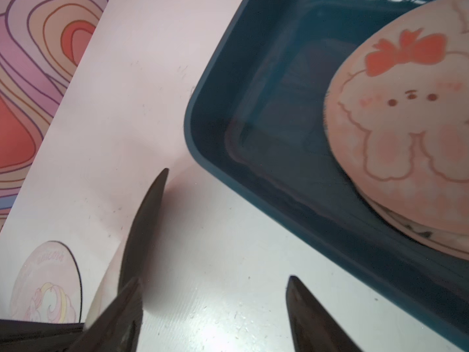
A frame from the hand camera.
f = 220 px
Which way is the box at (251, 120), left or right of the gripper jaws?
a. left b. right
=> b
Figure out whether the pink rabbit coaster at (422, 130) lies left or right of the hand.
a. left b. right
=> b
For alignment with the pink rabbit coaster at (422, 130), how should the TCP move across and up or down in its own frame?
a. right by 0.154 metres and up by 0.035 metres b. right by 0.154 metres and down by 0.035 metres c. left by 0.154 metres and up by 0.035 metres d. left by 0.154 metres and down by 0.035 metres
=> a
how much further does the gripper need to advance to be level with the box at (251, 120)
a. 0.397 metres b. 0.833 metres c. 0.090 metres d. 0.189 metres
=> d
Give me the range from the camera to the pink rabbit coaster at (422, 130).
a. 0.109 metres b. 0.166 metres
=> b
